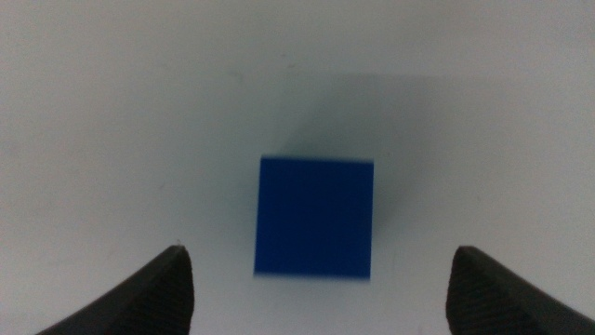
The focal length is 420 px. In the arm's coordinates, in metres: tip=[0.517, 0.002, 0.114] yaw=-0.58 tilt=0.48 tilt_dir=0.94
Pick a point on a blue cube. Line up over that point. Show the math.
Blue cube: pixel (314, 192)
Where the gripper would land: (307, 265)
Gap right in the image ≈ 0.003 m
Gap up in the image ≈ 0.030 m
Image right, in the arm's axes = (cos(yaw), sin(yaw)) = (cos(-0.58), sin(-0.58)) = (0.836, -0.548)
Image up, in the arm's axes = (-sin(yaw), cos(yaw)) = (0.548, 0.836)
Move = gap right × image right + gap up × image up = 0.003 × (0.836, -0.548) + 0.030 × (0.548, 0.836) = (0.019, 0.023) m
New position = tip + move = (0.517, 0.002) + (0.019, 0.023) = (0.536, 0.025) m
Length of the move = √(0.019² + 0.023²) = 0.030 m
Lined up to begin with (within 0.02 m)? 0.030 ≥ 0.02, so no
